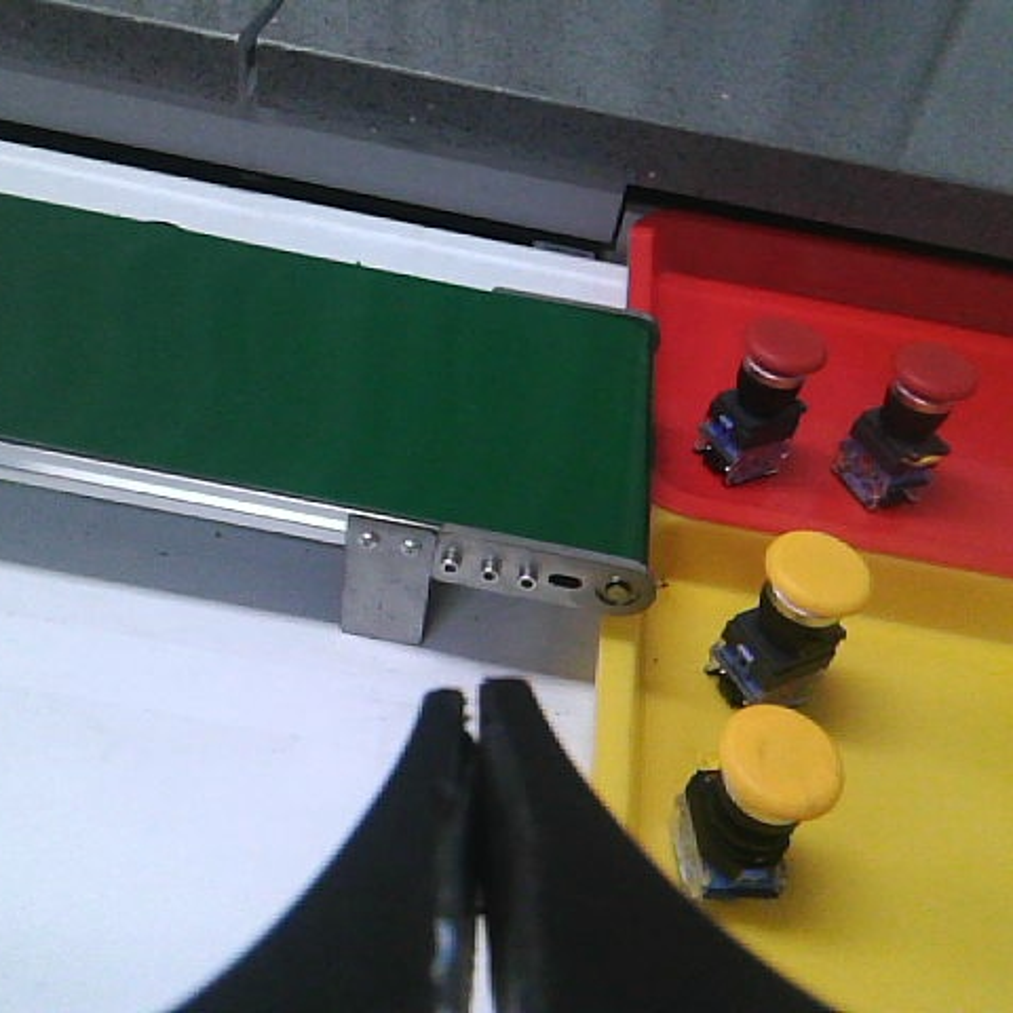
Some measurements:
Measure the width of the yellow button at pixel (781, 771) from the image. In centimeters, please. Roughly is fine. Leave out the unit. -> 4
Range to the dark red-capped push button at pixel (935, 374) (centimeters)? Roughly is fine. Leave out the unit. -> 46
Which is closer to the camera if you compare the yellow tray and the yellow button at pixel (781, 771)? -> yellow button
